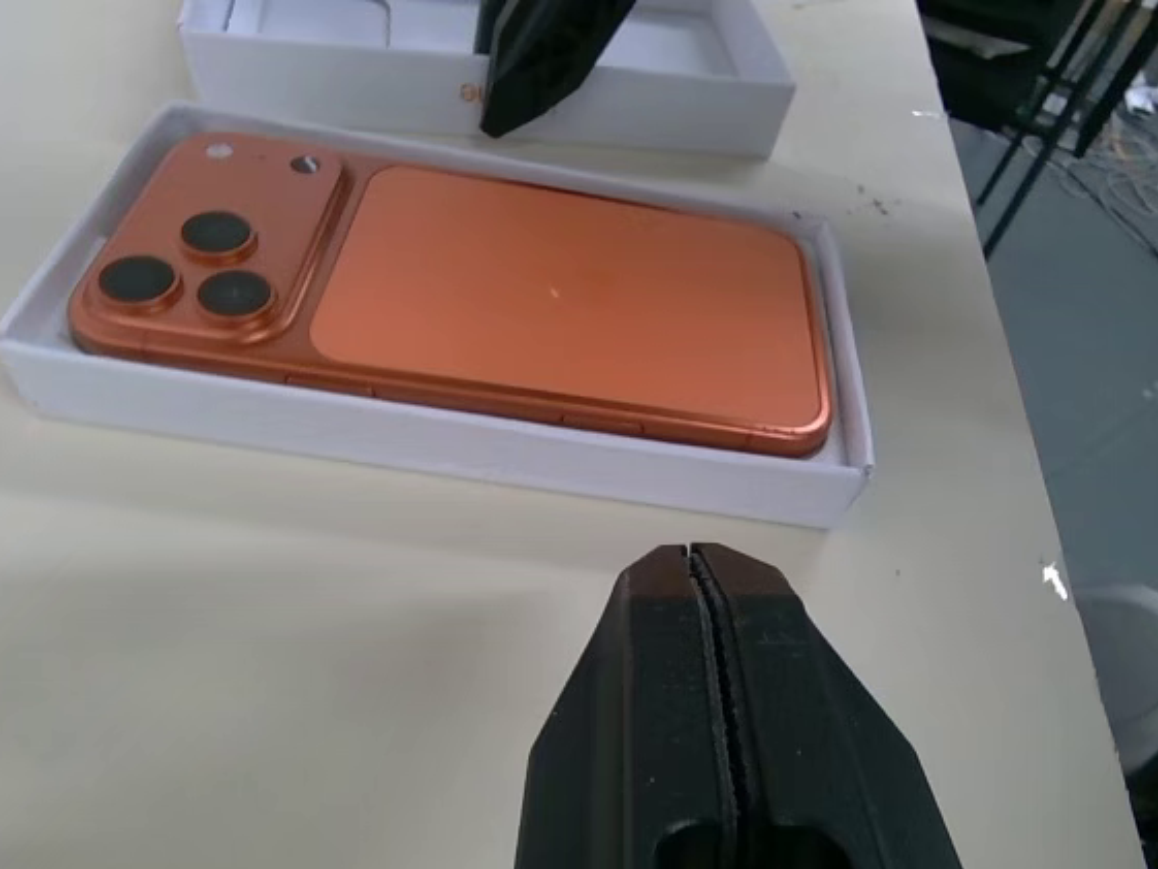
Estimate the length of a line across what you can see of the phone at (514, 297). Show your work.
Actual size ~ 15.5 cm
Edges: (113, 235), (825, 346)
Size in the image = sqrt((825 - 113)**2 + (346 - 235)**2) = 721 px
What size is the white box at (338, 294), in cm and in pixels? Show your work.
Actual size ~ 17.7 cm
Edges: (54, 250), (859, 375)
Size in the image = sqrt((859 - 54)**2 + (375 - 250)**2) = 815 px
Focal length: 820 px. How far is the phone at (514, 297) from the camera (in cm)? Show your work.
Depth = focal length * actual size / size in the image = 820 * 15.5 / 721 = 17.6 cm
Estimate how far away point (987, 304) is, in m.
0.248
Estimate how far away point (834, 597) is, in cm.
17.7
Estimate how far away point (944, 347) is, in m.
0.233
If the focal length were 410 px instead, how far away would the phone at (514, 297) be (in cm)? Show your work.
Depth = focal length * actual size / size in the image = 410 * 15.5 / 721 = 8.8 cm
